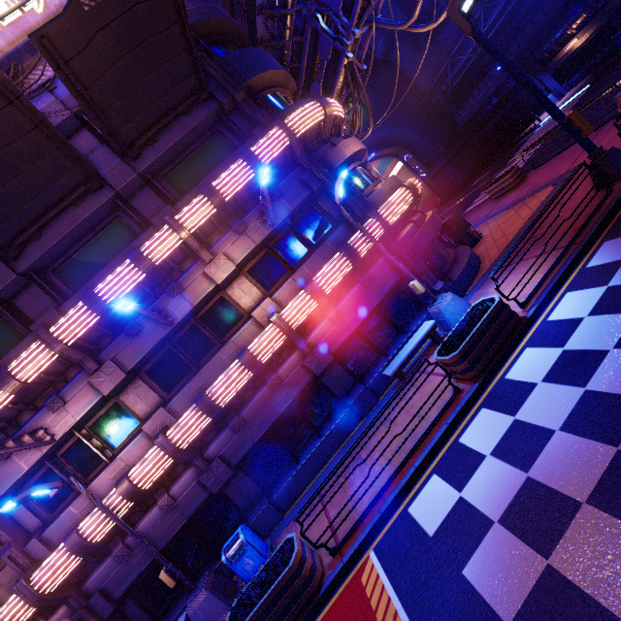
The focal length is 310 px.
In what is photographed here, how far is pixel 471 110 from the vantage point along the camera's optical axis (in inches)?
1373

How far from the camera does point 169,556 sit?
1022 cm

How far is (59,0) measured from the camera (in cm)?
1009

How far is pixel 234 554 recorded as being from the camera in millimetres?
8836

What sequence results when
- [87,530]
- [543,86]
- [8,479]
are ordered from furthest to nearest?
[543,86] → [8,479] → [87,530]

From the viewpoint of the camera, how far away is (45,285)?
10227mm

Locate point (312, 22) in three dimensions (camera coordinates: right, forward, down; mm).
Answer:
(110, 14109, -13073)

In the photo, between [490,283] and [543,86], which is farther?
[543,86]

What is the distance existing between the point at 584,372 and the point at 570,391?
1.52 feet

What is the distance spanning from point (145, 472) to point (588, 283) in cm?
1274

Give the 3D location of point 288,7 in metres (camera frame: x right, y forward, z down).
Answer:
(-1.01, 14.41, -14.08)

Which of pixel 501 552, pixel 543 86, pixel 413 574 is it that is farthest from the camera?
pixel 543 86

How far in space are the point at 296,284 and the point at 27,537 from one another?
1145cm

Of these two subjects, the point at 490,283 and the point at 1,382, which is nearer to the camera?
the point at 1,382

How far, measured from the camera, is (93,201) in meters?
10.6

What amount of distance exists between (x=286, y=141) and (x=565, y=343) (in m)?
10.2

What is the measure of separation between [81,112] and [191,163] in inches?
154

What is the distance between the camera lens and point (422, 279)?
39.3 feet

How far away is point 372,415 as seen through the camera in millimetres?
10664

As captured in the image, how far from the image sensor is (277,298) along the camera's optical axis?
1113cm

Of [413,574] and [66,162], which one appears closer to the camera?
[413,574]

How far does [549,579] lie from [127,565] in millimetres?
11275

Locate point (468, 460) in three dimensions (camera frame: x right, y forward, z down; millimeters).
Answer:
(3164, 6230, 3008)
